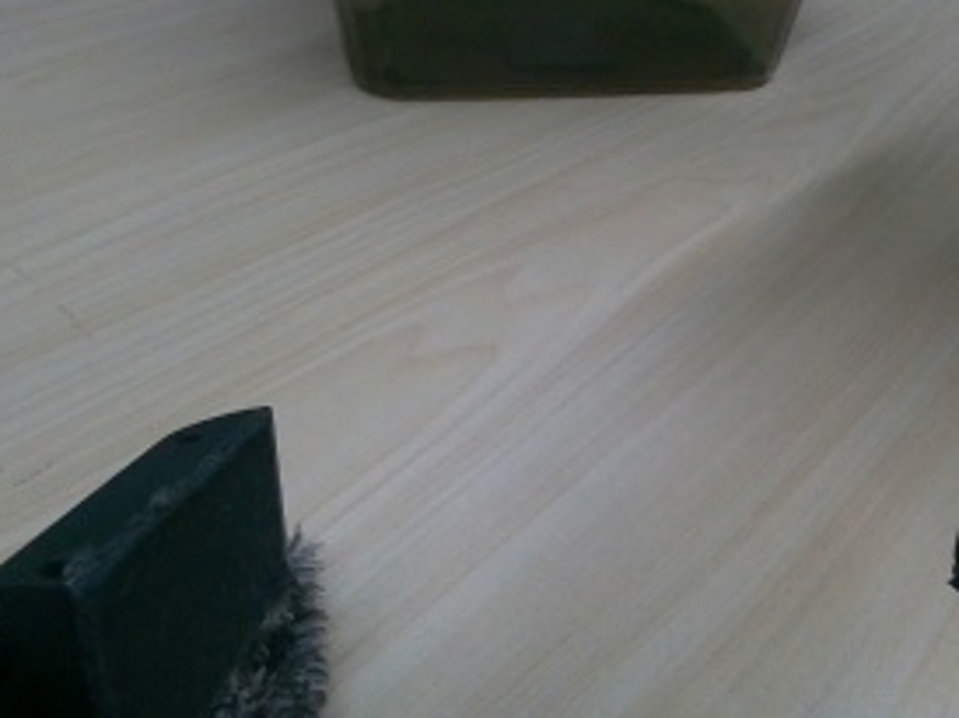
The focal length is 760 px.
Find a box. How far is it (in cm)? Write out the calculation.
Position in the image: (565, 29)
Edge pixels: (341, 35), (789, 35)
Size in the image = 789 - 341 = 448 px
True size ≈ 19.1 cm
Depth = focal length * true size / size in the image = 760 * 19.1 / 448 = 32.4 cm
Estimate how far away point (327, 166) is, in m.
0.28
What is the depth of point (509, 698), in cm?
14.7
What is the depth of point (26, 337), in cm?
20.9
